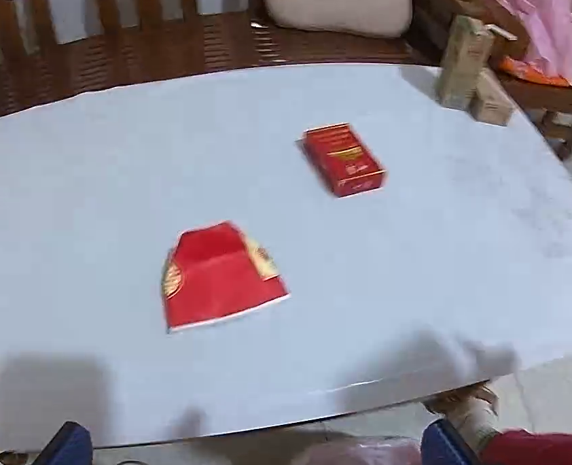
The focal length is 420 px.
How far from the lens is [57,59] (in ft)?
3.544

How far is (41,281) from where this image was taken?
353 mm

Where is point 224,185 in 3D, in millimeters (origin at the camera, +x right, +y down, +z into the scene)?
(-63, -49, 432)

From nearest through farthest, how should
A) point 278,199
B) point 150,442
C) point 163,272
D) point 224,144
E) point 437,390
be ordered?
point 150,442
point 437,390
point 163,272
point 278,199
point 224,144

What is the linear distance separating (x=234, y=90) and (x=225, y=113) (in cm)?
5.5

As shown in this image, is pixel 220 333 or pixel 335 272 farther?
pixel 335 272

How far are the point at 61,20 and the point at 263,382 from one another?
1371mm

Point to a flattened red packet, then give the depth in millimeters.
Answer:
(222, 277), 341 millimeters

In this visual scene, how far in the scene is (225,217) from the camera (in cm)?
40.8

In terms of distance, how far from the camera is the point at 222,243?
345 millimetres

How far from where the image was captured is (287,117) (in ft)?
1.670

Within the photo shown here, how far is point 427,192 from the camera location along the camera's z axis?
1.463ft

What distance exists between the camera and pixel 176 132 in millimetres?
485

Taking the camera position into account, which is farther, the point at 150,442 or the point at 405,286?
the point at 405,286

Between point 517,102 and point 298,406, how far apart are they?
1.193m

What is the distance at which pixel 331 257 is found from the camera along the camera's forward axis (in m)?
0.385

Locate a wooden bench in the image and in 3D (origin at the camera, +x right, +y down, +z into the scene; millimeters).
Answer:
(157, 20), at (-380, -684, 1153)

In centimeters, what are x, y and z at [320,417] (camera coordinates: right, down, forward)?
(2.8, 14.2, 29.9)

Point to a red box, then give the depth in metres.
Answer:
[344,160], 0.435 metres

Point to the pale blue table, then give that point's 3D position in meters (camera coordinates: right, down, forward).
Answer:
(56, 190), at (-0.259, -0.057, 0.425)

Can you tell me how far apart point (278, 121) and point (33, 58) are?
3.590ft
